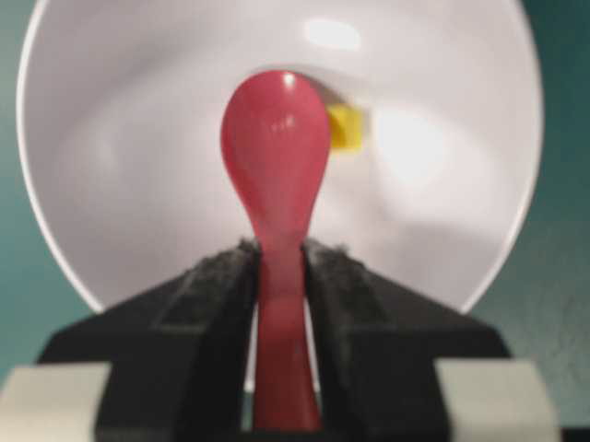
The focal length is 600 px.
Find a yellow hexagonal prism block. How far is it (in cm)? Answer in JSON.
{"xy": [348, 127], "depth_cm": 22.7}
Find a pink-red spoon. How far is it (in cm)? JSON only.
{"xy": [277, 157], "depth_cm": 17.9}
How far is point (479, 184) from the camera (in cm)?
19.2
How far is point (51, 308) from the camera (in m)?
0.286
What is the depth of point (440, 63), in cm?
20.2
